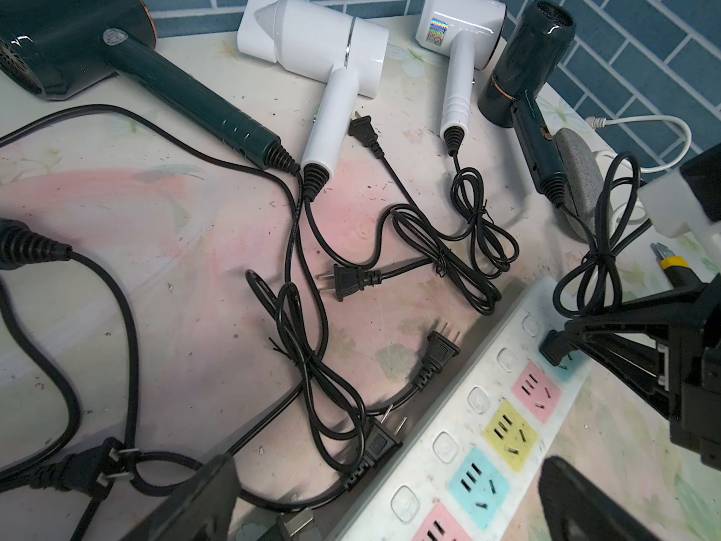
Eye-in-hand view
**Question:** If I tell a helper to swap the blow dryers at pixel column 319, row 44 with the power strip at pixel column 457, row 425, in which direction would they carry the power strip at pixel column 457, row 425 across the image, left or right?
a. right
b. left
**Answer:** b.

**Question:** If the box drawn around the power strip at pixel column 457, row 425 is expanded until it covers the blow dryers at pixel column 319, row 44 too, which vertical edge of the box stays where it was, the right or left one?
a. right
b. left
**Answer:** a.

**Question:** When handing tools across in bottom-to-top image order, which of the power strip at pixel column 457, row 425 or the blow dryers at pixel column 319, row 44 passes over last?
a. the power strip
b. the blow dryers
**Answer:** b.

